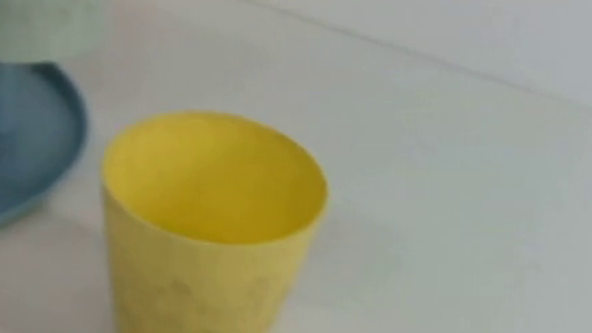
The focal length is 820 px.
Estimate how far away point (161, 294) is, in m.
0.28
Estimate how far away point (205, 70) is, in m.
0.50
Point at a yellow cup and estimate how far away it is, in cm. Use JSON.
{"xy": [217, 200], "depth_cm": 33.1}
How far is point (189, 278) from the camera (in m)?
0.27
